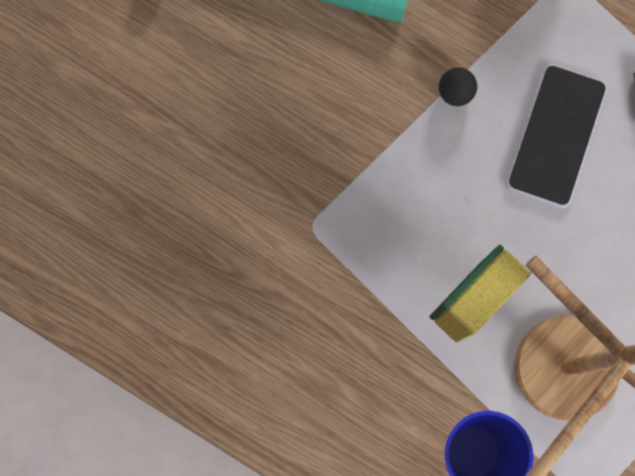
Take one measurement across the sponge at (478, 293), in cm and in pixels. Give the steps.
Real size: about 3.7 cm
Edge pixels: (464, 280), (496, 310)
Size in the image = sqrt((496 - 464)^2 + (310 - 280)^2) = 44 px
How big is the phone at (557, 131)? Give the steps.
Real size: about 14.3 cm
Edge pixels: (535, 199), (577, 72)
Size in the image = sqrt((577 - 535)^2 + (199 - 72)^2) = 134 px
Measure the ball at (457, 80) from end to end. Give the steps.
Real size: about 3.8 cm
Edge pixels: (457, 67), (457, 105)
Size in the image = 105 - 67 = 38 px
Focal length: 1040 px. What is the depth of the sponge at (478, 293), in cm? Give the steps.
Distance from the camera = focal length * real size / size in the image = 1040 * 3.7 / 44 = 87.5 cm
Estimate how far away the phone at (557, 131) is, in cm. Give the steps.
Distance from the camera = focal length * real size / size in the image = 1040 * 14.3 / 134 = 111.0 cm
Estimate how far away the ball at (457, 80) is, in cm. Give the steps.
Distance from the camera = focal length * real size / size in the image = 1040 * 3.8 / 38 = 104.0 cm
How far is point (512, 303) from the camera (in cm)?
105.0
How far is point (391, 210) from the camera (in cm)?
106.6
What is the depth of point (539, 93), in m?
1.08
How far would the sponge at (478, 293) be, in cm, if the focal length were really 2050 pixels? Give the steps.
Distance from the camera = focal length * real size / size in the image = 2050 * 3.7 / 44 = 172.4 cm
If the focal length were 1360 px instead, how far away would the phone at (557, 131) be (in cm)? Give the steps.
Distance from the camera = focal length * real size / size in the image = 1360 * 14.3 / 134 = 145.1 cm
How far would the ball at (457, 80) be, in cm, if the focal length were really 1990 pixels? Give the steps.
Distance from the camera = focal length * real size / size in the image = 1990 * 3.8 / 38 = 199.0 cm
